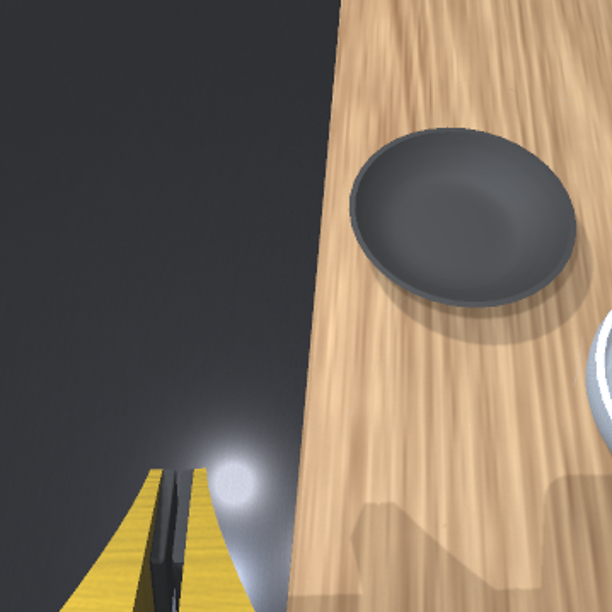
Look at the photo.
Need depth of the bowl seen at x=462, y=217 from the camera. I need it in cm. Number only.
30.3

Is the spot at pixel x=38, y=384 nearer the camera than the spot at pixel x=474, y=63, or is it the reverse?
spot at pixel x=474, y=63

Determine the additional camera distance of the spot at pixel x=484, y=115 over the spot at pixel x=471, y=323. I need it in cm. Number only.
6.3

